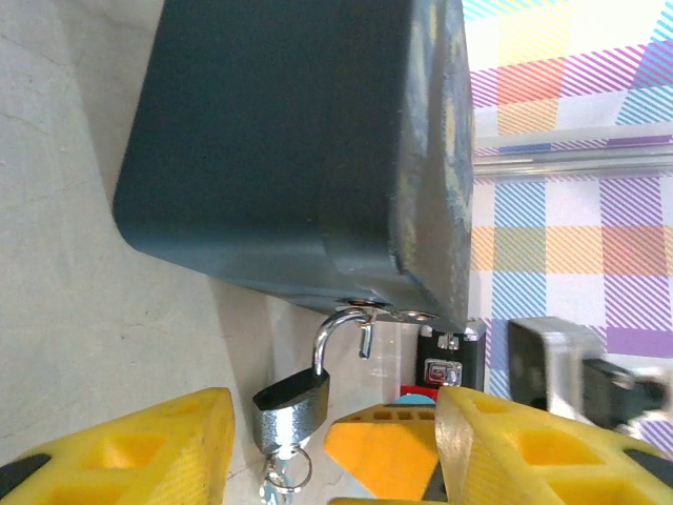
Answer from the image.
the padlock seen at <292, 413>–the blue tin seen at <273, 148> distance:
10.7 cm
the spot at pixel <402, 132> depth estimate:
7.8 cm
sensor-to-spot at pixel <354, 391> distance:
28.3 cm
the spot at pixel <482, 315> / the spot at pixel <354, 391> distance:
53.0 cm
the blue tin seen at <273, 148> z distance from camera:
8.7 cm
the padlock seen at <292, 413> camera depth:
15.5 cm
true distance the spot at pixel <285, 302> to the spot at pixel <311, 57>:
12.2 cm
